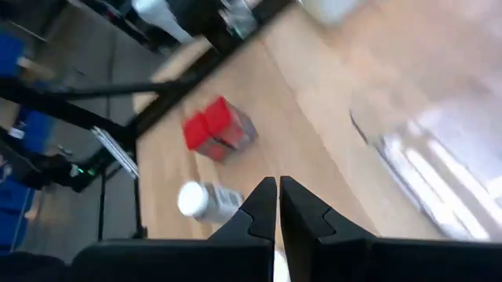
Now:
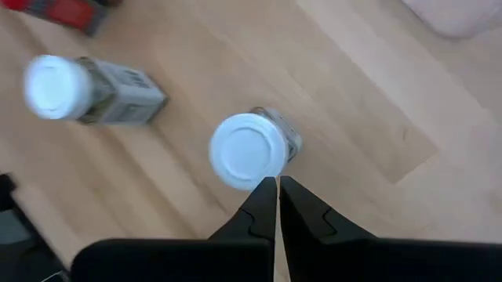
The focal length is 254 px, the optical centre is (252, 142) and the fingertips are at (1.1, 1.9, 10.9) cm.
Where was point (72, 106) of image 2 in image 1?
[196, 212]
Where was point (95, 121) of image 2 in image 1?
[203, 220]
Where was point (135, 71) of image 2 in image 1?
[234, 193]
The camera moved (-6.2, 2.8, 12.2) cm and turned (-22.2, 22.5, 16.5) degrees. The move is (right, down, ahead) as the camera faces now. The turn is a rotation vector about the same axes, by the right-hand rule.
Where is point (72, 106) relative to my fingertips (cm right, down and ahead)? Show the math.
Same point in image 1: (196, 212)
Lens distortion: small
With the camera's turn undone = (196, 212) rotated by (22.2, -22.5, -16.5) degrees = (93, 145)
Disparity in y = 145 - 106 = 39 px
Pixels from centre = 145 - 142 = 3 px
Depth = (focal length * move down - pixels from centre * move ahead) / disparity = (254 * 2.8 - 3 * 12.2) / 39 = (711.2 - 36.6) / 39 = 674.6 / 39 = 17.3 cm
Right of the camera = (x - centre x) * depth / focal length = (72 - 252) * 17.3 / 254 = -12.3 cm
Down from the camera = (y - centre y) * depth / focal length = (106 - 142) * 17.3 / 254 = -2.5 cm
From the fingertips = (right, down, depth) - fingertips = (-12.3, -2.5, 17.3) - (1.1, 1.9, 10.9) = (-13.4, -4.4, 6.4) cm
Between the fingers? no
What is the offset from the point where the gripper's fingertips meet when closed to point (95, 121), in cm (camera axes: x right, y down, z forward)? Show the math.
Same point in image 1: (203, 220)
Lens distortion: small
With the camera's turn undone = (203, 220) rotated by (22.2, -22.5, -16.5) degrees = (105, 150)
Disparity in y = 150 - 121 = 29 px
Pixels from centre = 150 - 142 = 8 px
Depth = (focal length * move down - pixels from centre * move ahead) / disparity = (254 * 2.8 - 8 * 12.2) / 29 = (711.2 - 97.6) / 29 = 613.6 / 29 = 21.2 cm
Right of the camera: about -13.3 cm
Down from the camera: about -1.7 cm
From the fingertips = (right, down, depth) - fingertips = (-13.3, -1.7, 21.2) - (1.1, 1.9, 10.9) = (-14.4, -3.6, 10.3) cm
Between the fingers? no
